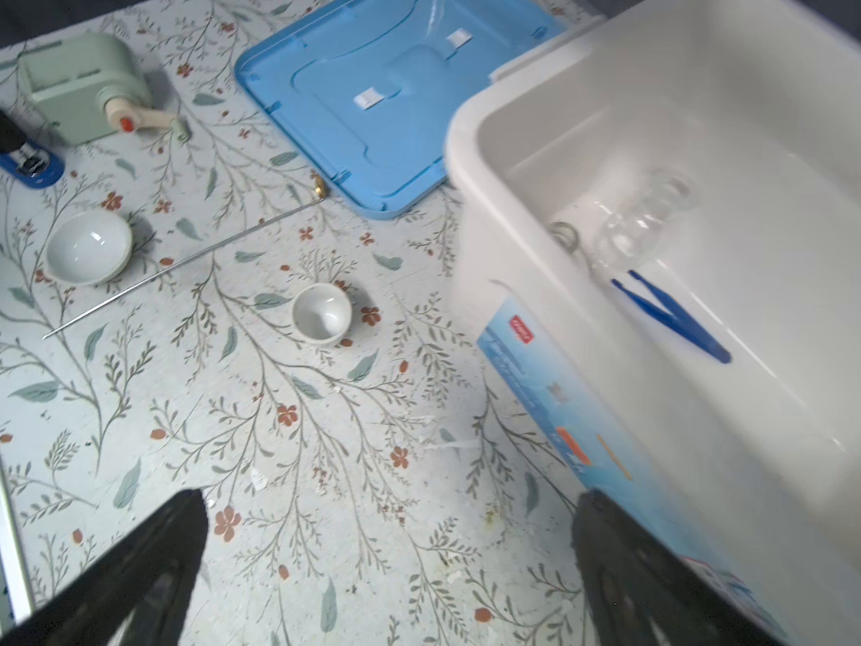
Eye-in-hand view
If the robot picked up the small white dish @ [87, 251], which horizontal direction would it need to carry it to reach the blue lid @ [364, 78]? right
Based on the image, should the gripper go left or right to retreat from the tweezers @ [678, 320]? left
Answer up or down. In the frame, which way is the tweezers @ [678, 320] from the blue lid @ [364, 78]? down
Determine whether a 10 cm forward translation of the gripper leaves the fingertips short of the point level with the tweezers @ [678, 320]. yep
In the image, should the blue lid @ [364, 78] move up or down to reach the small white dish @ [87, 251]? down
